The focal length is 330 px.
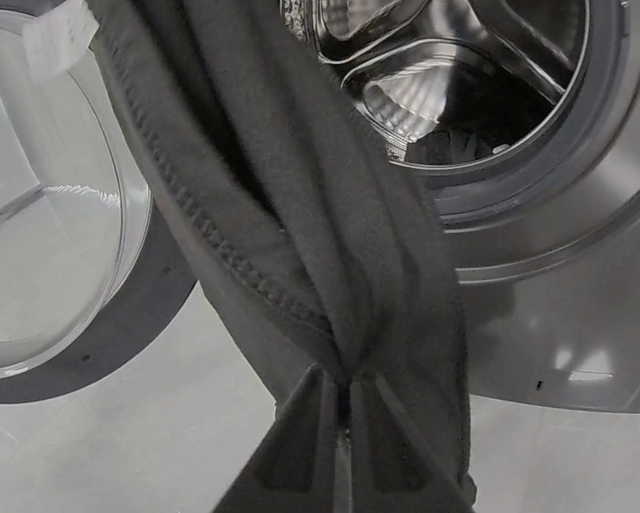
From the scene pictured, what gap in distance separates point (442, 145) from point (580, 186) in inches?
10.16

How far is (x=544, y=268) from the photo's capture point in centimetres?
25.3

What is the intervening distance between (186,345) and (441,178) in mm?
622

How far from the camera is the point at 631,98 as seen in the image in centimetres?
14.3

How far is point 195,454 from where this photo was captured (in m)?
0.490

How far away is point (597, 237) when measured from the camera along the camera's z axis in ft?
0.695

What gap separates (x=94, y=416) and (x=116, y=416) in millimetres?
63

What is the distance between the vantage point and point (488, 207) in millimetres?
251

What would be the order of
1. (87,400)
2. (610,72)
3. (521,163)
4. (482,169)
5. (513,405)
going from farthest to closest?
(87,400)
(513,405)
(482,169)
(521,163)
(610,72)

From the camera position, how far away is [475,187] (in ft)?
0.879

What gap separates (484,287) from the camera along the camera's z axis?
0.301 meters

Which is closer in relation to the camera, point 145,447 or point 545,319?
point 545,319

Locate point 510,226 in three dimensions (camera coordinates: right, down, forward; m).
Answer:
(0.157, -0.020, 0.250)

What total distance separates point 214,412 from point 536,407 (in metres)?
0.494

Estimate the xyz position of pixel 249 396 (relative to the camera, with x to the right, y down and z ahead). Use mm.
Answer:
(-120, 241, 557)

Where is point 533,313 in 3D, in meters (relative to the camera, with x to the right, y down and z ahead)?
(0.205, 0.063, 0.291)

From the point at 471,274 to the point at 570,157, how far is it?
144 mm

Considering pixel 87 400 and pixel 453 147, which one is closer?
pixel 453 147

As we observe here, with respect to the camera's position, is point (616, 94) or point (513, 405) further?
point (513, 405)

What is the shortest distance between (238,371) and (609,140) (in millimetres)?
626

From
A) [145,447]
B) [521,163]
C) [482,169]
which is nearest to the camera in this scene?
[521,163]

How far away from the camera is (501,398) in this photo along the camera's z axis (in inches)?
16.12

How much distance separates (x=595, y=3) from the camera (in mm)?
120
